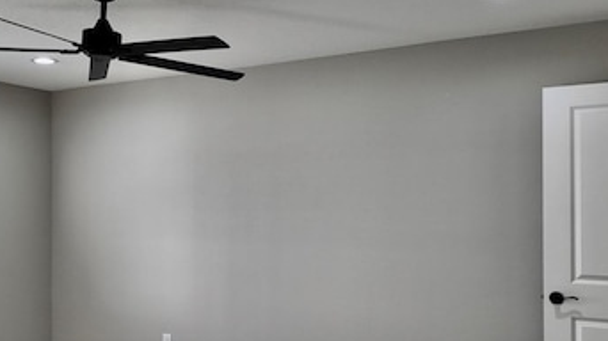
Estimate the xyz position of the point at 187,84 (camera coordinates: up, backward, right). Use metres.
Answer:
(0.65, -4.89, -0.88)

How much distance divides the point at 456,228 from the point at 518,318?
0.61m

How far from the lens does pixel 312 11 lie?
11.1 ft

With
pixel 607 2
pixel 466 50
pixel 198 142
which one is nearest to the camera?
pixel 607 2

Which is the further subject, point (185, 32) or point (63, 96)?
point (63, 96)

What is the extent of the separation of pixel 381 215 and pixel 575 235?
3.61 ft

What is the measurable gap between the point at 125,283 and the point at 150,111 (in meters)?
1.39

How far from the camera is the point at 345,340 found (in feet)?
14.0

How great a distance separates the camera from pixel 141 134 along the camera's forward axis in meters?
5.07

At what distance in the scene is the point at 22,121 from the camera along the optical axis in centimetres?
518

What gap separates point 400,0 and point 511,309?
1855 mm

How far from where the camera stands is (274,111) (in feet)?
15.0

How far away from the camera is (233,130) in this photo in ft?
15.4

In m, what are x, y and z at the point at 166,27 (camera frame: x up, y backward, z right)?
(0.78, -3.56, -0.76)

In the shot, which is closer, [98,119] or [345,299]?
[345,299]

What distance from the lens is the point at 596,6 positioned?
11.4ft

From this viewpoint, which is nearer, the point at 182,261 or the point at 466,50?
the point at 466,50

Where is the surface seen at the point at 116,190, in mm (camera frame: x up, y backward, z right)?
(-163, -5144, -1514)

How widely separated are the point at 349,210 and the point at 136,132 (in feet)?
6.18

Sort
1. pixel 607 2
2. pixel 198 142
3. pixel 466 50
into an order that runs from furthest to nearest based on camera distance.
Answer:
pixel 198 142 → pixel 466 50 → pixel 607 2

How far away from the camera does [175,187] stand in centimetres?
492

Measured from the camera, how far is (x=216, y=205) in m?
4.75

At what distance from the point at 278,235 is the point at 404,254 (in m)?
0.88
